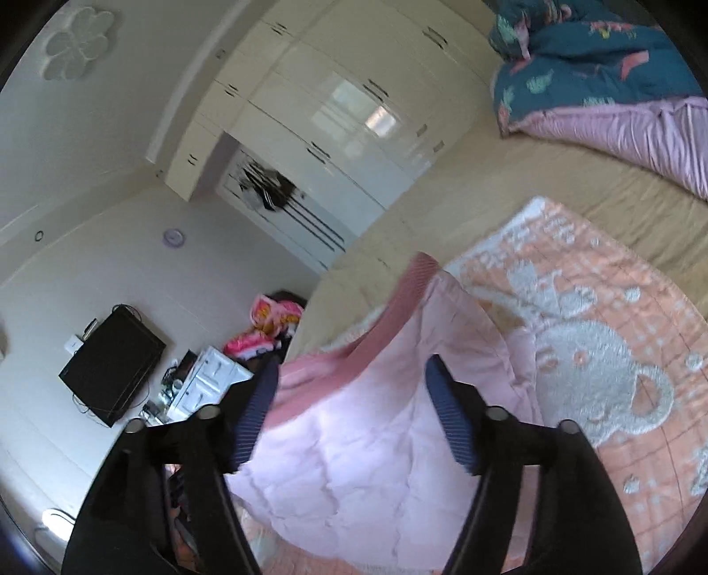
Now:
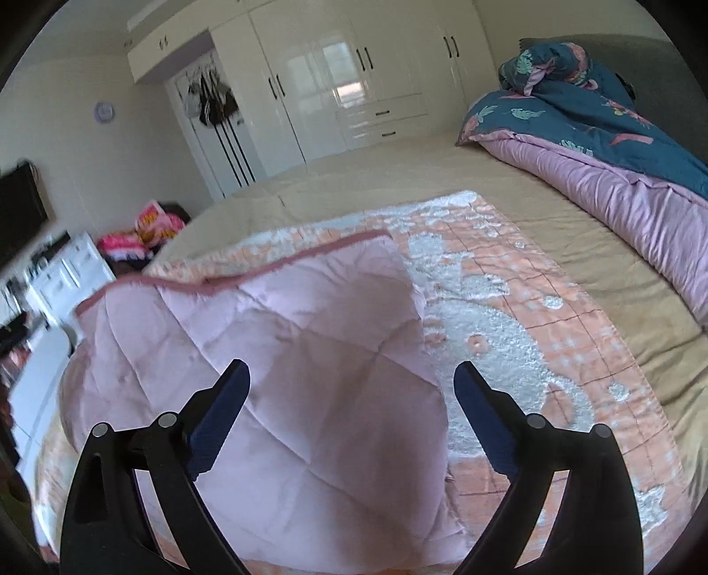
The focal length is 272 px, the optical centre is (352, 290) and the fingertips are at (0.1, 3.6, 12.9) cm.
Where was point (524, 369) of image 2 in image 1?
[618, 369]
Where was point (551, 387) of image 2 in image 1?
[639, 378]
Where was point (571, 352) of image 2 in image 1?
[653, 338]
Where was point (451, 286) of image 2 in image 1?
[552, 310]
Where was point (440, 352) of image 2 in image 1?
[554, 375]
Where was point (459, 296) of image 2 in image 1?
[559, 318]
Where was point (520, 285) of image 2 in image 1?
[604, 287]
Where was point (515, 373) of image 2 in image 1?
[611, 375]
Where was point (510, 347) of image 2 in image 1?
[606, 352]
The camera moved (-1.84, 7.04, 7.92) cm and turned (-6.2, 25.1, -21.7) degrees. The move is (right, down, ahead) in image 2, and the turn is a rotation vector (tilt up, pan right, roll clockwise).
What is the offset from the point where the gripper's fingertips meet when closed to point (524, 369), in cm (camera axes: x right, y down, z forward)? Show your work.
In image 1: (618, 369)
Lens distortion: too large to triangulate
Depth ≈ 20.4 cm
Right of the camera ≈ 15.7 cm
Down from the camera ≈ 7.2 cm
From the fingertips = (right, down, depth) - fingertips = (15.7, 7.2, 20.4) - (0.1, 3.6, 12.9) = (15.6, 3.6, 7.5) cm
Between the fingers? no
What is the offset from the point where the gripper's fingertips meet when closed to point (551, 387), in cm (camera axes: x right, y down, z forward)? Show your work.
In image 1: (639, 378)
Lens distortion: too large to triangulate
Depth ≈ 17.9 cm
Right of the camera ≈ 17.4 cm
Down from the camera ≈ 8.4 cm
From the fingertips = (right, down, depth) - fingertips = (17.4, 8.4, 17.9) - (0.1, 3.6, 12.9) = (17.3, 4.8, 5.0) cm
Between the fingers? no
